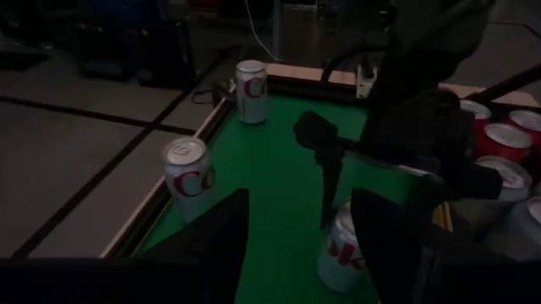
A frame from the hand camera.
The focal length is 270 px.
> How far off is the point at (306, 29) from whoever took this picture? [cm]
343cm or so.
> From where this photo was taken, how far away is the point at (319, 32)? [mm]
Approximately 3374mm.
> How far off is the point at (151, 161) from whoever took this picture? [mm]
About 1722mm from the camera.
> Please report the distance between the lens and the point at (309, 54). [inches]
Approximately 112in.
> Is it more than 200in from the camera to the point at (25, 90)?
No
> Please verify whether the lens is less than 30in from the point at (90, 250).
No
